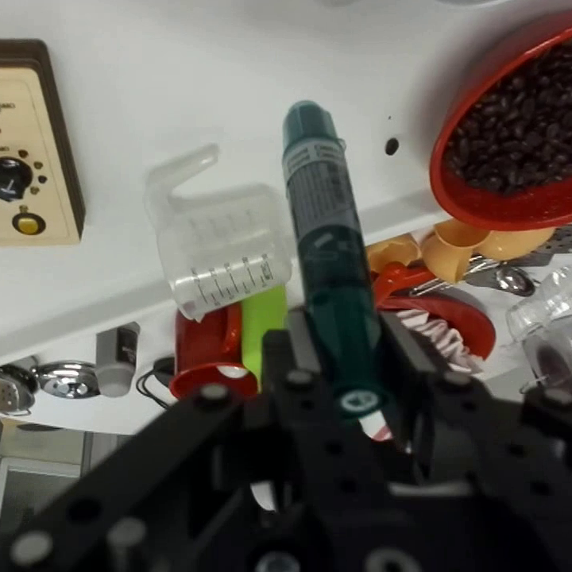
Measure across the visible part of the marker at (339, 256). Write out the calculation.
Physical size ≈ 1.9 cm
Endpoints: (300, 264), (365, 252)
Size in the image = √((365 − 300)² + (264 − 252)²) = 66 px
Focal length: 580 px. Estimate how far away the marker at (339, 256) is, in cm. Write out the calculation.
Distance from the camera = focal length × physical size ÷ size in the image = 580 × 1.9 ÷ 66 = 16.7 cm
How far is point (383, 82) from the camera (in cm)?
37.5
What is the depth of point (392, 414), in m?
0.144
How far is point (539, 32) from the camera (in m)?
0.304
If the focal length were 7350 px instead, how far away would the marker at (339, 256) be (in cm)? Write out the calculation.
Distance from the camera = focal length × physical size ÷ size in the image = 7350 × 1.9 ÷ 66 = 211.6 cm
